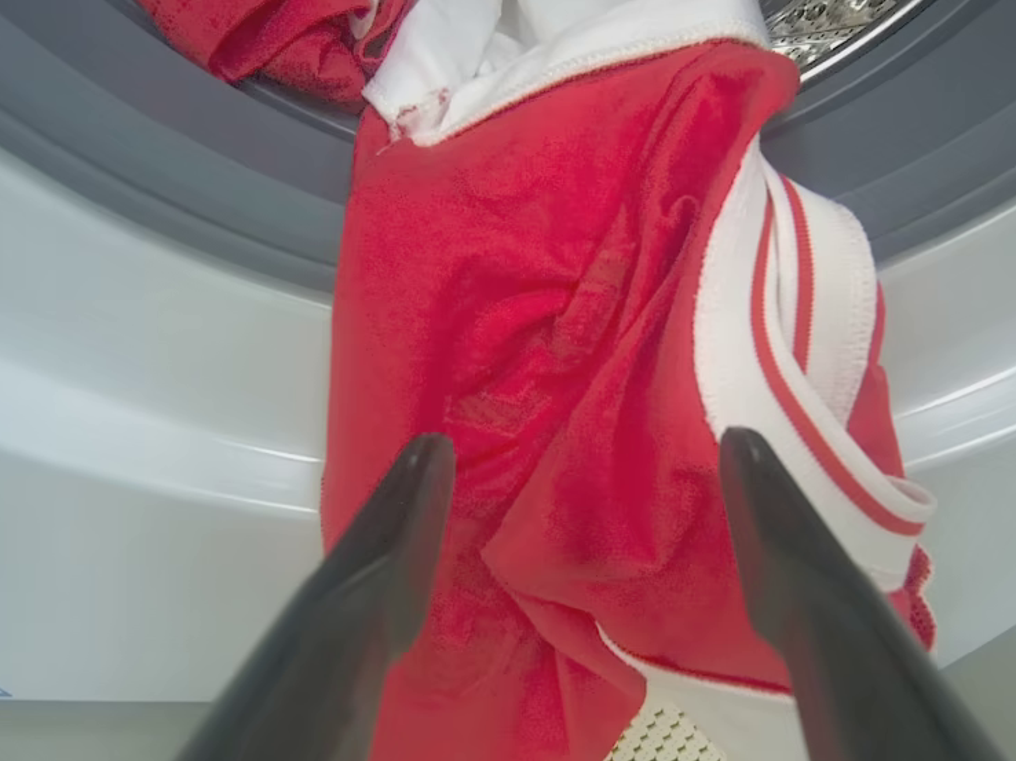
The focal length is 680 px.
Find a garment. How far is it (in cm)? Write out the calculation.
Position in the image: (606, 295)
Edges: (332, 377), (882, 324)
Span in the image = √((882 - 332)² + (377 - 324)²) = 553 px
Actual span ≈ 12.9 cm
Distance from the camera = focal length × actual span / span in the image = 680 × 12.9 / 553 = 15.9 cm
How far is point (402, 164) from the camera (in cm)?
17.1
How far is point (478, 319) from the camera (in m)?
0.16
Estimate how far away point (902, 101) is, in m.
0.19
